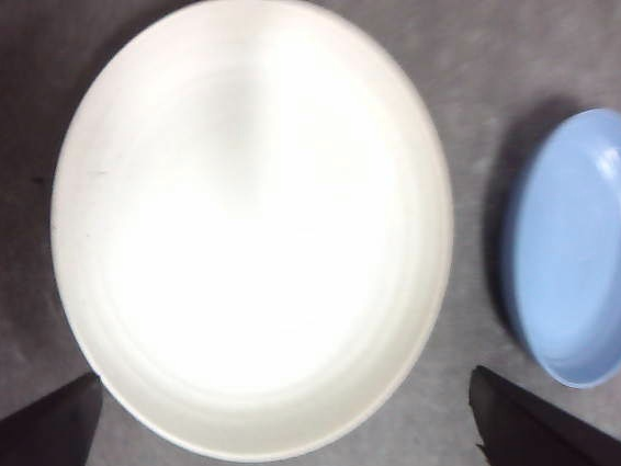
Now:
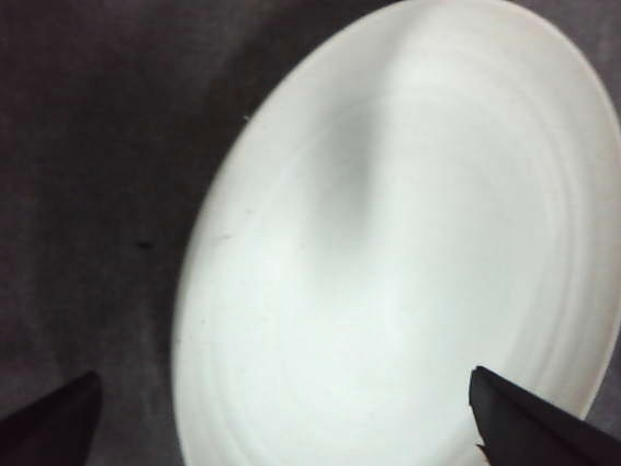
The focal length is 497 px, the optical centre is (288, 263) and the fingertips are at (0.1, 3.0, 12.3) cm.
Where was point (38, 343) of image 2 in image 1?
out of view
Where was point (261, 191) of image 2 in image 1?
[129, 140]
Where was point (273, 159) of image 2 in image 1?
[136, 115]
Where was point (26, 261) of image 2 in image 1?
out of view
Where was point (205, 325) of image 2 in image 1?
[90, 238]
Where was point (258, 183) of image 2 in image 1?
[124, 134]
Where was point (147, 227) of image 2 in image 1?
[40, 167]
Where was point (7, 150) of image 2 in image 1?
out of view
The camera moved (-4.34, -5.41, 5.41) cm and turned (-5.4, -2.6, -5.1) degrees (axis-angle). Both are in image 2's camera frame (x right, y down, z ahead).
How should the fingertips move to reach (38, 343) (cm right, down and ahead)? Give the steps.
Match in image 1: out of view, so can't triangulate
Depth by eye ~ 13.3 cm
Right of the camera = (x - centre x) * depth / focal length = (38 - 288) * 13.3 / 497 = -6.7 cm
Down from the camera = (y - centre y) * depth / focal length = (343 - 263) * 13.3 / 497 = 2.1 cm
From the fingertips = (right, down, depth) - fingertips = (-6.7, 2.1, 13.3) - (0.1, 3.0, 12.3) = (-6.8, -0.9, 1.0) cm
Would closing now pinch that exact spot? no
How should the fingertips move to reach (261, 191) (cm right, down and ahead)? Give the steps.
Match in image 1: (129, 140)
Lens distortion: small
Without the rotation = (129, 140) rotated by (5.4, 2.6, 5.1) degrees = (163, 78)
Shift in y = 78 - 191 = -113 px
Pixels from centre = 78 - 263 = -185 px
Depth = (focal length * move down - pixels from centre * move ahead) / shift = (497 * (-5.41) - (-185) * 5.41) / (-113) = (-2688.77 - (-1000.85)) / (-113) = -1687.92 / (-113) = 14.9 cm
Right of the camera = (x - centre x) * depth / focal length = (261 - 288) * 14.9 / 497 = -0.8 cm
Down from the camera = (y - centre y) * depth / focal length = (191 - 263) * 14.9 / 497 = -2.2 cm
From the fingertips = (right, down, depth) - fingertips = (-0.8, -2.2, 14.9) - (0.1, 3.0, 12.3) = (-0.9, -5.2, 2.6) cm
Would closing now pinch that exact spot? no
